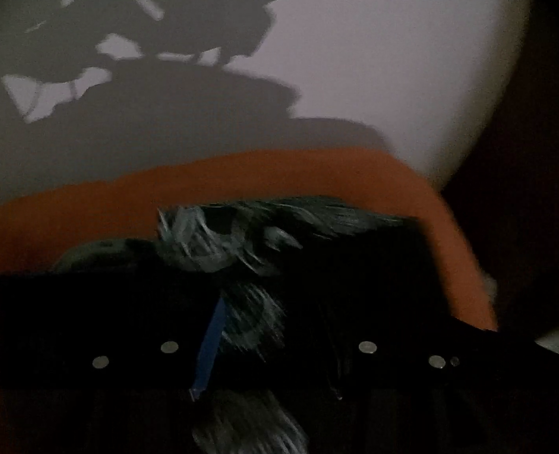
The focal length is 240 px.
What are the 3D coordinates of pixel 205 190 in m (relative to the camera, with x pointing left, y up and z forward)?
(0.107, 0.054, 0.340)

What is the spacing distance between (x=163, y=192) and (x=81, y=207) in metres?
0.149

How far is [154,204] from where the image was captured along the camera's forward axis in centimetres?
31.3

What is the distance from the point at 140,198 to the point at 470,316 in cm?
53.2

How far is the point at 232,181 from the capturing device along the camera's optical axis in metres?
0.360

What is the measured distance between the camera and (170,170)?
36.3 cm

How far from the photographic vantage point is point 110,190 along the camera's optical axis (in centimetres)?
32.0

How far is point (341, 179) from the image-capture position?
395 millimetres

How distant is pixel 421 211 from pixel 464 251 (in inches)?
4.38

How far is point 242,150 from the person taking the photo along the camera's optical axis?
51.6 centimetres

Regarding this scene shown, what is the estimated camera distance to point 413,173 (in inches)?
17.96

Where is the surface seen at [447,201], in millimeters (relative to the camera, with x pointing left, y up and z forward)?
(-602, 97, 717)

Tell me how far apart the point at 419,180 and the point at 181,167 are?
0.462 metres

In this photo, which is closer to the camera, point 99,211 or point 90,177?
point 99,211

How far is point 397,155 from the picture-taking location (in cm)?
63.7

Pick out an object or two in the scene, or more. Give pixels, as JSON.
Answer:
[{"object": "pale wall", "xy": [349, 69]}]
